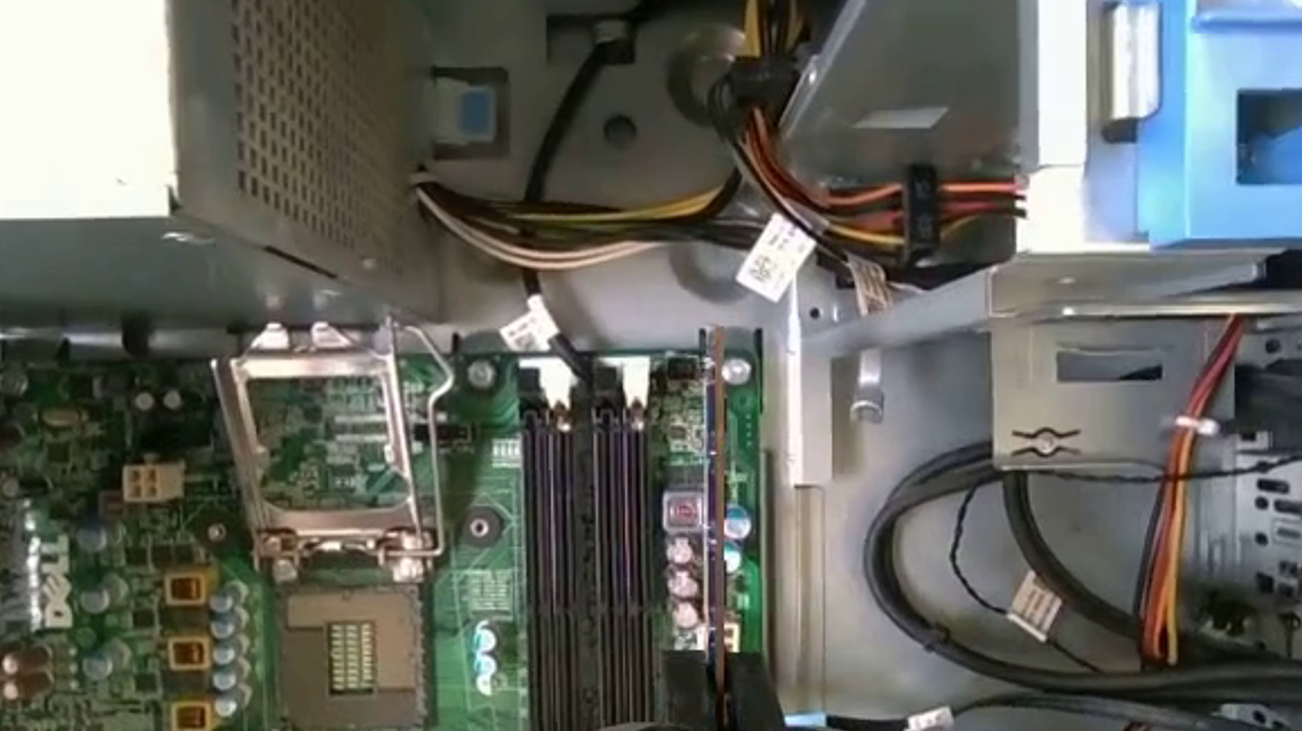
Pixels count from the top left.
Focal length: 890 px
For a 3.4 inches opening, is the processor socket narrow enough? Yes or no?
yes
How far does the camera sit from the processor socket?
roughly 10.0 inches
